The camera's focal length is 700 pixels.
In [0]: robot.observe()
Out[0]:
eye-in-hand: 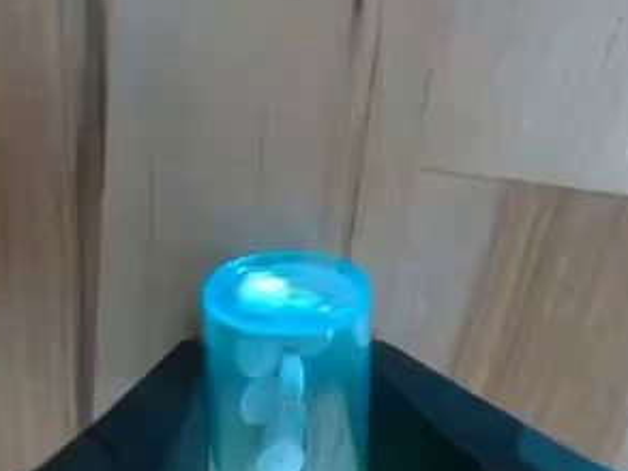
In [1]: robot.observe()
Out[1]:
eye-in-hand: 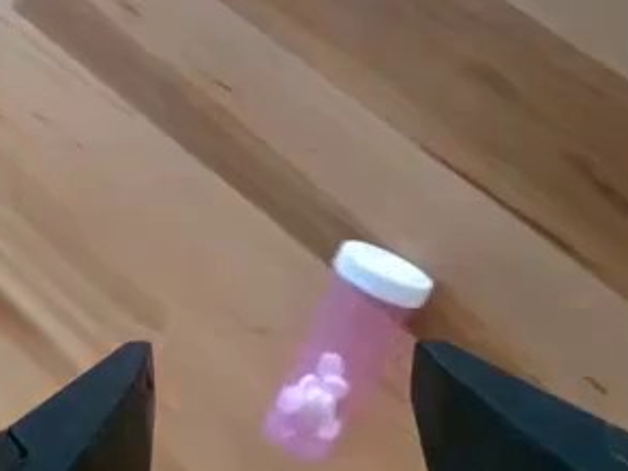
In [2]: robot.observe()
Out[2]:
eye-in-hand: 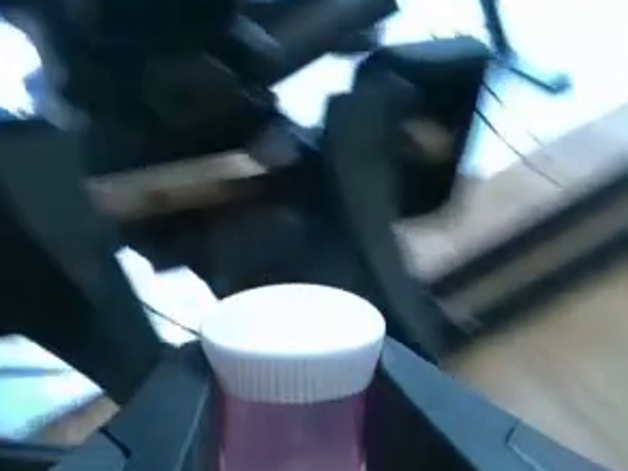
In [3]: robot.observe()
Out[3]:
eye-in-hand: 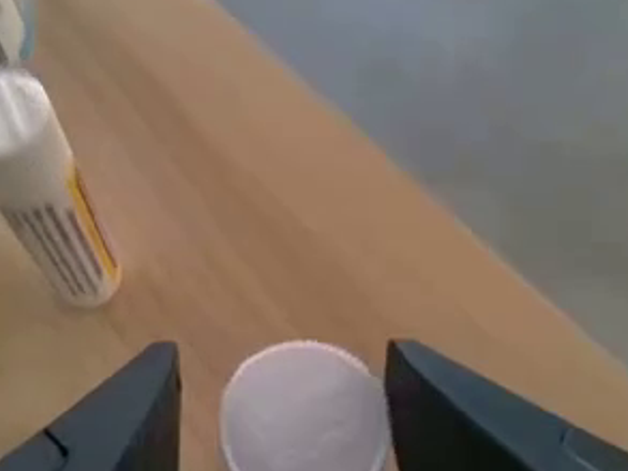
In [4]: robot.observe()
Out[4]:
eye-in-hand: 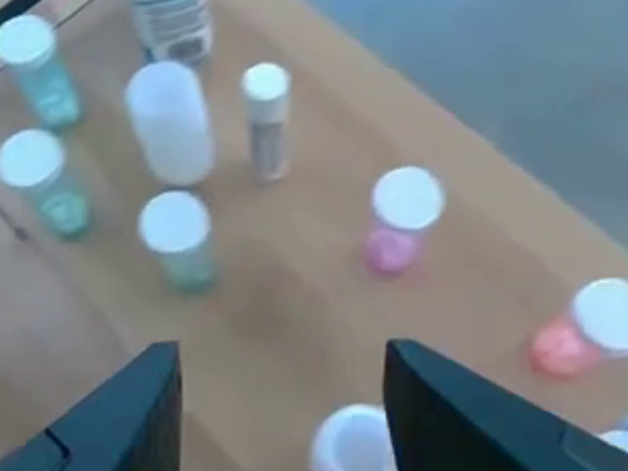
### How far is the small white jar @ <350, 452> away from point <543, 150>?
135.3 cm

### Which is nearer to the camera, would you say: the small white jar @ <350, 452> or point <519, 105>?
the small white jar @ <350, 452>

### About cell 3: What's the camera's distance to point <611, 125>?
144.6 cm

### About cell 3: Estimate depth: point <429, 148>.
139.4 cm

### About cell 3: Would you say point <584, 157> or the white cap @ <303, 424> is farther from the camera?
point <584, 157>

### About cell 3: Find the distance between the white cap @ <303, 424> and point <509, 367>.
8.8 cm

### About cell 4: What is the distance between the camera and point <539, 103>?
153.7 cm

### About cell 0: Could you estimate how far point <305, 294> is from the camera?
9.3 cm

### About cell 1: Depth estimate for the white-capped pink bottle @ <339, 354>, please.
21.6 cm

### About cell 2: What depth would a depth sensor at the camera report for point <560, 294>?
54.2 cm

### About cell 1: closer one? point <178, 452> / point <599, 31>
point <599, 31>

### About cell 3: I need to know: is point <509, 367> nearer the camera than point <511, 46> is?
yes

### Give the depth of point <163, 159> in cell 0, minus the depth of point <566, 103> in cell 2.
-219.4 cm

